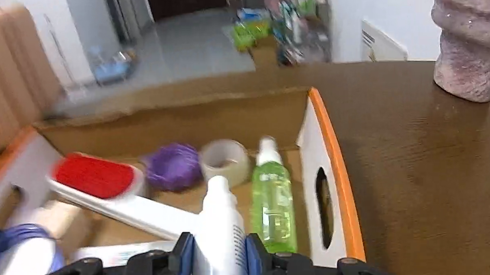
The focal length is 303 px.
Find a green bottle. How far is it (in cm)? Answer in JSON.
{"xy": [271, 201], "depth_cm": 22.7}
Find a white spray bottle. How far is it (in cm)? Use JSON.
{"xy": [221, 242], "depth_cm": 13.9}
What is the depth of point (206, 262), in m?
0.13
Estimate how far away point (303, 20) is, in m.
1.70
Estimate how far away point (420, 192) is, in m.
0.23
